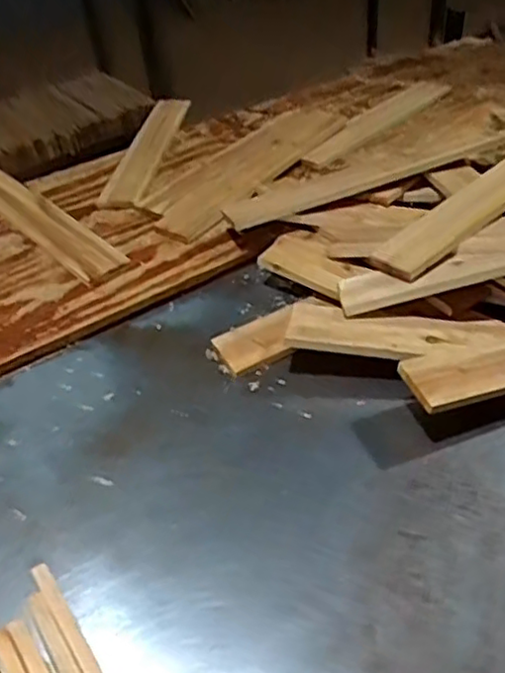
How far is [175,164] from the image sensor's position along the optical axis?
1373mm

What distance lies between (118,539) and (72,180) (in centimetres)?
79.7

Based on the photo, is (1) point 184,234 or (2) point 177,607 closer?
(2) point 177,607

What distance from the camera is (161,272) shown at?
1065 mm

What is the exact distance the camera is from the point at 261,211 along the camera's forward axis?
3.689ft

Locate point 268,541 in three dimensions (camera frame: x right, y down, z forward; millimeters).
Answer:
(17, 218, 698)

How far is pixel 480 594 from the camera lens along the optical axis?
633mm

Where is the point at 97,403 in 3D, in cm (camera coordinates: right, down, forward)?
(-20.0, 8.7, 86.6)

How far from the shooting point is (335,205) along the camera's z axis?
43.03 inches

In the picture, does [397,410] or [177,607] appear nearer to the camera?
[177,607]

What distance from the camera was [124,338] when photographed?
0.962 meters

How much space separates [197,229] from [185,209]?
3.9cm

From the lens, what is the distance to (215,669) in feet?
2.001

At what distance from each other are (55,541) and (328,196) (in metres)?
0.695

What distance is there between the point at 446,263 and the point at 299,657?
1.707 ft

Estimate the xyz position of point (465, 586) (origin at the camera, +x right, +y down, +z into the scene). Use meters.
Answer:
(0.211, 0.248, 0.643)

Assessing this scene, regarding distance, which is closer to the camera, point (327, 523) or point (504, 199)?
point (327, 523)

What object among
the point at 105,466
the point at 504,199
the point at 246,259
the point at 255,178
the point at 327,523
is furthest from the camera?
the point at 255,178

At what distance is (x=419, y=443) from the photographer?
777 mm

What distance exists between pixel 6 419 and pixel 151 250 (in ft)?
1.224

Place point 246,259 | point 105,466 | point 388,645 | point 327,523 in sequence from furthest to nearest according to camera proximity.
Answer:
point 246,259, point 105,466, point 327,523, point 388,645

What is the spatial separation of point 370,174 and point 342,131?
26.8 cm

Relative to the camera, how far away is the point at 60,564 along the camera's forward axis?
27.63 inches
